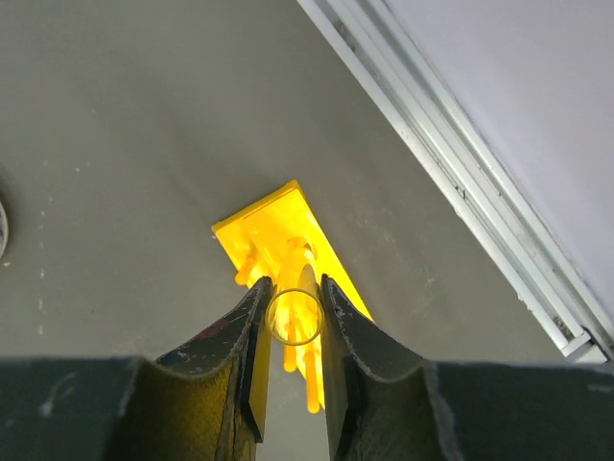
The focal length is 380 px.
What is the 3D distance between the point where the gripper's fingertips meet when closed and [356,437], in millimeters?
87

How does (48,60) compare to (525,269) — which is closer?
(48,60)

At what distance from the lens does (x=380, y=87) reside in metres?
0.313

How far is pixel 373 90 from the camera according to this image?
30.8 cm

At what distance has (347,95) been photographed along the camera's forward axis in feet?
0.988

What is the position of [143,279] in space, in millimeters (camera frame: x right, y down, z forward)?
(-137, 39, 315)

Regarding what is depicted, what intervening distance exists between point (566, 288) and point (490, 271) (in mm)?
102

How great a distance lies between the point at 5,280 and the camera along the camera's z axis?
310mm

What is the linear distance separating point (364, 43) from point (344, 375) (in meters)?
0.311

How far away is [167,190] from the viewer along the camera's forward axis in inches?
12.02

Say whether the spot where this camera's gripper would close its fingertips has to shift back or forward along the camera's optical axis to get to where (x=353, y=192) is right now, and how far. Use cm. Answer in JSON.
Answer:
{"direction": "forward", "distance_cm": 16.3}

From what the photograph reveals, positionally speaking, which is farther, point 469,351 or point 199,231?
point 469,351

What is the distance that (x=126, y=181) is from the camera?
30.3 centimetres

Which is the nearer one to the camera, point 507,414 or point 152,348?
point 507,414

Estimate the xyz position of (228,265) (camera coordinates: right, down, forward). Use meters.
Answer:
(-0.066, 0.027, 0.316)

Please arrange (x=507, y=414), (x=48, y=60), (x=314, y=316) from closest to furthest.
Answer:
(x=507, y=414) < (x=314, y=316) < (x=48, y=60)

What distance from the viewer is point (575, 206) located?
1.023 feet

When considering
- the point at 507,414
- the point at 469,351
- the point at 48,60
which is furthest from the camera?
the point at 469,351

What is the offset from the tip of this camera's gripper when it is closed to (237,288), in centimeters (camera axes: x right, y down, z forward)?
(-5.5, 2.6, 17.0)

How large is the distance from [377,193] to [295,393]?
19.0cm

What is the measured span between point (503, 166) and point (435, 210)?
97 mm

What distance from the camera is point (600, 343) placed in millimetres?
365

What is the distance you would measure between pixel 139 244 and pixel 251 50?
181 millimetres

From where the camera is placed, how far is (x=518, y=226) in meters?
0.358

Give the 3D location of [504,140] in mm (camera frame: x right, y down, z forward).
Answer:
(172, -81, 326)

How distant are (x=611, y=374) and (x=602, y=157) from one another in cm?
28.3

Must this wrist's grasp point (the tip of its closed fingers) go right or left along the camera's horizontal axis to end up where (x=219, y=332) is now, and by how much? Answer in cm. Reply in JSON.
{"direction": "left", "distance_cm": 1.7}
